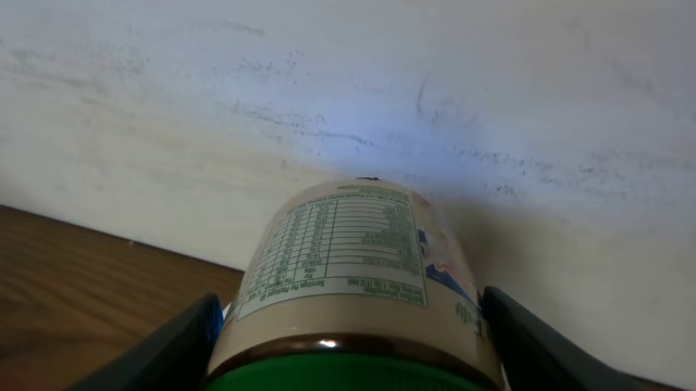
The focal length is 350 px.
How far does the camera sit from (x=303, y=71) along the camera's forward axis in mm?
146

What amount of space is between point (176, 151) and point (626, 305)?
0.858 ft

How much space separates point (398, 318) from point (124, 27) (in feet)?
0.56

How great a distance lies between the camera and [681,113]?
11.8 centimetres

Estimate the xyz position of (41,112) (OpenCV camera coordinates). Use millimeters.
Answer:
(-183, -49, 211)

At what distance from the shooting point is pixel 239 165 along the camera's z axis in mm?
195

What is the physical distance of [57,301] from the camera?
25.3cm

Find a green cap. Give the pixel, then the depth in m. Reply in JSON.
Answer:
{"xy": [346, 373], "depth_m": 0.059}

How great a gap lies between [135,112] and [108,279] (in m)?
0.15

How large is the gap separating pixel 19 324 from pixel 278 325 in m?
0.28

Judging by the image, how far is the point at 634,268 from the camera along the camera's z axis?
0.17 m

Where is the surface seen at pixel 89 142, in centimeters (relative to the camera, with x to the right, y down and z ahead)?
(-15.9, -3.2, 21.9)

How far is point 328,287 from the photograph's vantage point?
69 mm

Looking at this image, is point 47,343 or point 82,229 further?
point 82,229

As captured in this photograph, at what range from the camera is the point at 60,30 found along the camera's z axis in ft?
0.54

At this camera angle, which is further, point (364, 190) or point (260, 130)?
point (260, 130)

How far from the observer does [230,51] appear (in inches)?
5.85

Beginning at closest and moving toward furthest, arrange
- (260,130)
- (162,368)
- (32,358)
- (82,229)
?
1. (162,368)
2. (260,130)
3. (32,358)
4. (82,229)
